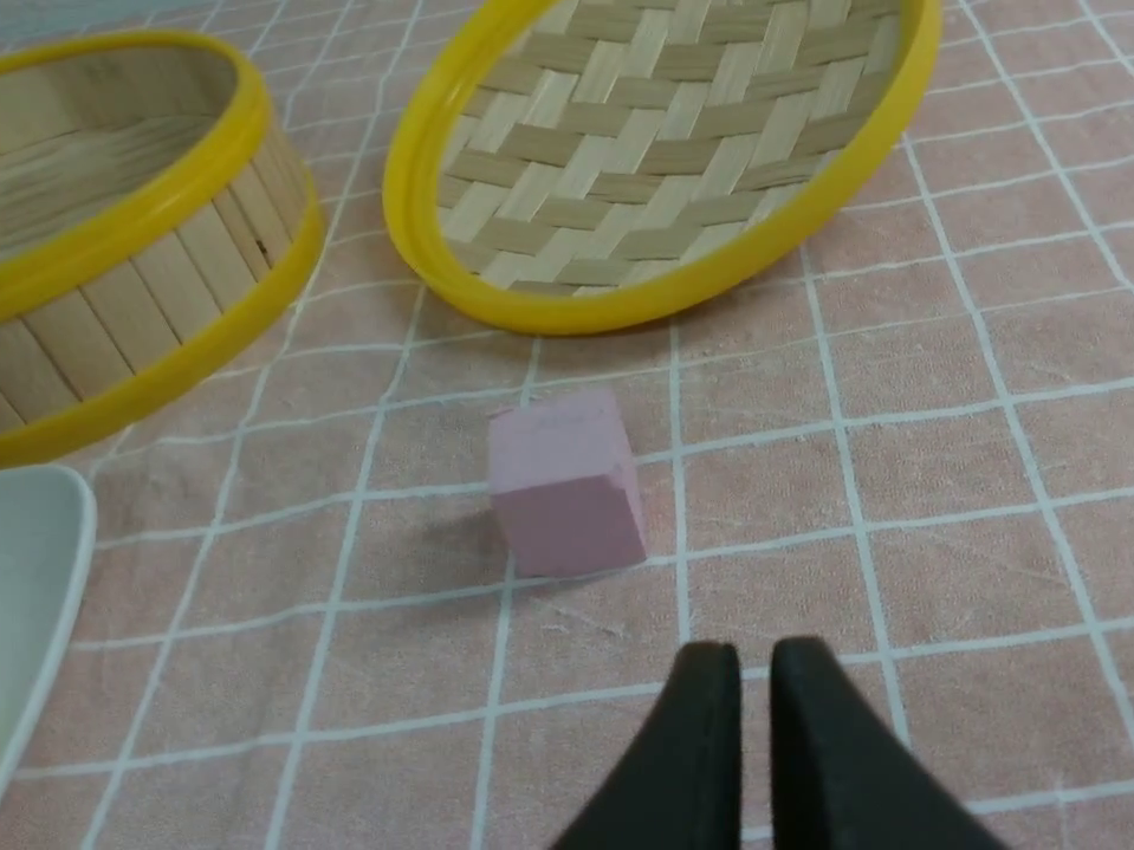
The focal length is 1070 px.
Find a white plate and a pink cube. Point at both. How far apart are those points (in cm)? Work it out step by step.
White plate: at (6, 517), depth ≈ 32.5 cm
Pink cube: at (564, 487), depth ≈ 26.7 cm
Offset in the image plane ≈ 17.6 cm
Depth offset = 32.5 - 26.7 = 5.8 cm
Straight-line distance = sqrt(offset in the image plane^2 + depth offset^2) = sqrt(17.6^2 + 5.8^2) = 18.5 cm
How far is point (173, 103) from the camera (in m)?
0.49
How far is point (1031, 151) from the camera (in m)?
0.41
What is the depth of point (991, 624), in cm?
25.5
